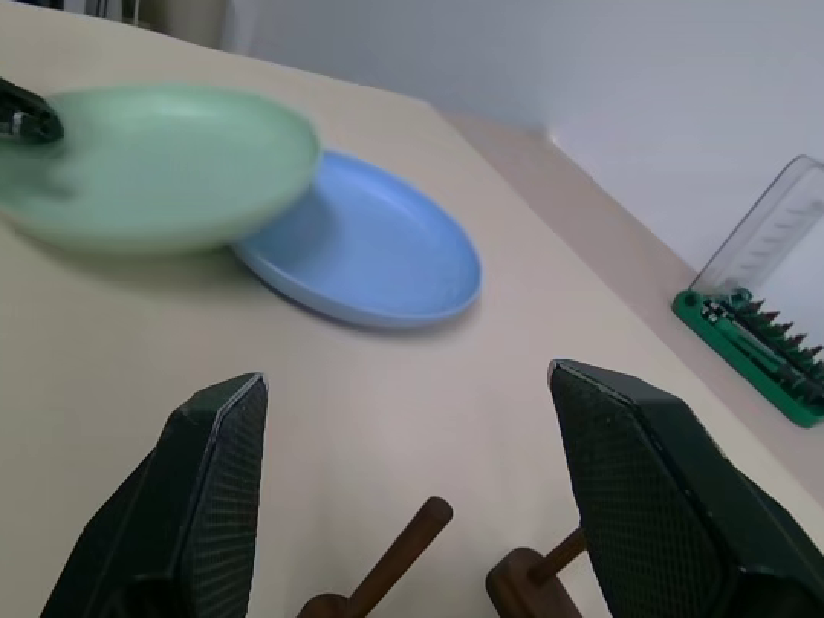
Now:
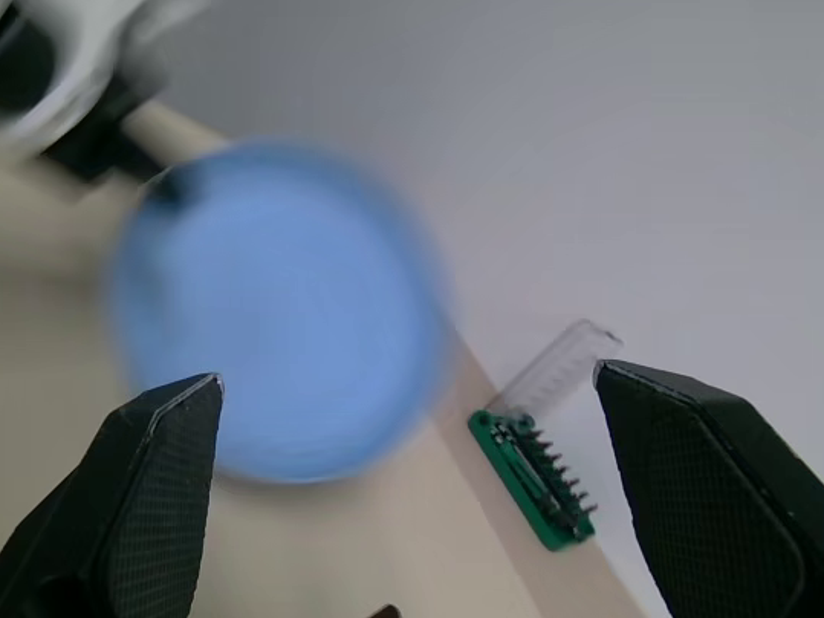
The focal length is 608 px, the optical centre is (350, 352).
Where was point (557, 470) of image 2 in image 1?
[791, 340]
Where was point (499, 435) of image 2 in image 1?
[711, 313]
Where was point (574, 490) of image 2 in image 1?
[818, 358]
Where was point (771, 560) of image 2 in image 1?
on the gripper
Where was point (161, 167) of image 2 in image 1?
moved
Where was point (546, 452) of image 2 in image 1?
[773, 323]
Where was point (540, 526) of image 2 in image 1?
[784, 401]
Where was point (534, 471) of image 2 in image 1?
[763, 344]
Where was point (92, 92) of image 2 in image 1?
moved
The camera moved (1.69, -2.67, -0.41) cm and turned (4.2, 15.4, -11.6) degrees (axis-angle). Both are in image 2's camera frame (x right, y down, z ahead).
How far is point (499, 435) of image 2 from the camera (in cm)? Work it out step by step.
Match in image 1: (711, 313)
Lens distortion: small
Without the rotation = (711, 313) rotated by (-4.2, -15.4, 11.6) degrees = (514, 409)
Shift in y = 409 - 435 = -26 px
Pixels from centre = 409 - 352 = 57 px
Depth = (focal length × move down - pixels from centre × move ahead) / shift = (608 × (-2.67) - 57 × (-0.41)) / (-26) = (-1623.36 - (-23.37)) / (-26) = -1599.99 / (-26) = 61.5 cm
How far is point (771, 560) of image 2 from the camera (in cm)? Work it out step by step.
Match in image 1: it moves with the camera, so can't triangulate
Depth ≈ 6.1 cm
